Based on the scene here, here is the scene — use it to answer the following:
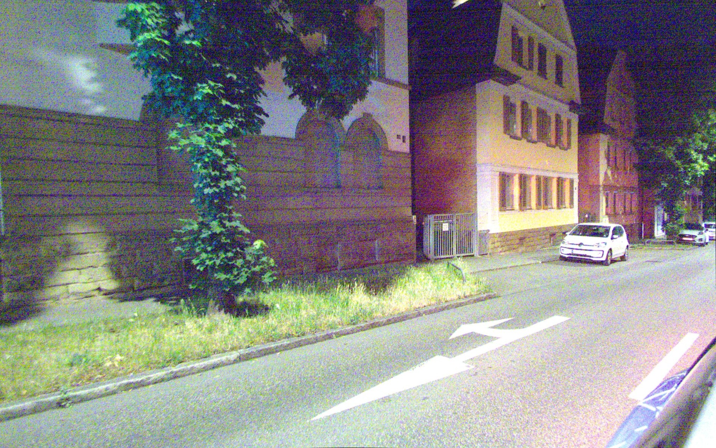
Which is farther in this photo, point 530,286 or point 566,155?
point 566,155

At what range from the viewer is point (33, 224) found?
18.8 ft

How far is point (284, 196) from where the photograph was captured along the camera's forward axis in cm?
860

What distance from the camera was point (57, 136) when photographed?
592cm

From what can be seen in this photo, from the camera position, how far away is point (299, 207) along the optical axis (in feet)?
29.2

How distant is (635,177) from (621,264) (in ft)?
64.2

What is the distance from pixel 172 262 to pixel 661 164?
2900 centimetres

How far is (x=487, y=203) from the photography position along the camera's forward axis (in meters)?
14.8

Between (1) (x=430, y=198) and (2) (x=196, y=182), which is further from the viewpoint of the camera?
(1) (x=430, y=198)

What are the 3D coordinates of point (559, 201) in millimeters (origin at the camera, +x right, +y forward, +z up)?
(10496, 18781, 901)

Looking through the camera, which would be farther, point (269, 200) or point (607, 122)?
point (607, 122)

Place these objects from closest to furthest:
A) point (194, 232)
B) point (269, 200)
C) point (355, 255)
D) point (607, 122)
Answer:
point (194, 232) < point (269, 200) < point (355, 255) < point (607, 122)

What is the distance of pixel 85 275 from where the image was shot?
6156 millimetres

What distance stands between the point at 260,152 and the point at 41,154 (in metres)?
3.74

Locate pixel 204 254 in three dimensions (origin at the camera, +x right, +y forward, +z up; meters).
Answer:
(-1.91, 4.74, -0.43)

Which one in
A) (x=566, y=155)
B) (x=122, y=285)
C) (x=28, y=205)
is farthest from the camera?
(x=566, y=155)

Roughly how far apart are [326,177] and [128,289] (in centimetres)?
500

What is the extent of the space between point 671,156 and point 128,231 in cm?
2743

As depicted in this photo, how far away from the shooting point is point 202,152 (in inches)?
186

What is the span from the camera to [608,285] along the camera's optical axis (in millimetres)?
8878

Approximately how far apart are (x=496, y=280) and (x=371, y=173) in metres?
4.30

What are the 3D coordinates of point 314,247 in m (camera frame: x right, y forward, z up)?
(-0.96, 9.10, -0.66)

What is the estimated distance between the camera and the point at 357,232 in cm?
1000
